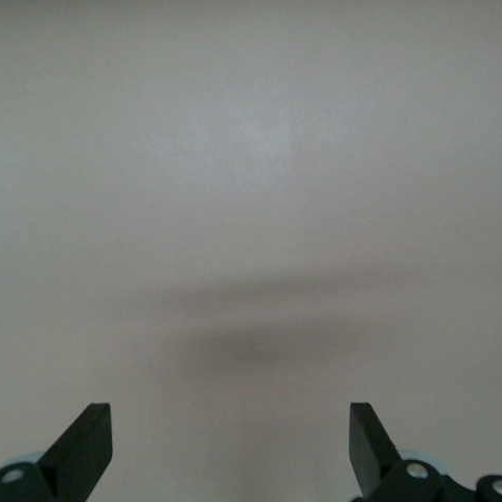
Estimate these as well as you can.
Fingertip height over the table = 40.1 centimeters
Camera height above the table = 55.4 centimeters
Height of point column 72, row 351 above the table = 0.0 centimeters
